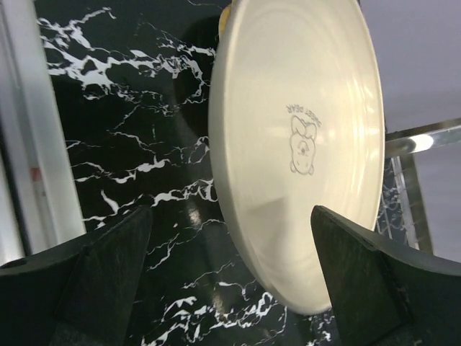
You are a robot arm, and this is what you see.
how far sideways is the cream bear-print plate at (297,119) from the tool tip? 40mm right, roughly.
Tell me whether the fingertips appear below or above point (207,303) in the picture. The fingertips appear above point (207,303) in the picture.
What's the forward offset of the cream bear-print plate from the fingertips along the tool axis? 53mm along the approach axis.
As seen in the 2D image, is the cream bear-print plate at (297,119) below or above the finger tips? In the 2D image, the cream bear-print plate at (297,119) is above the finger tips.
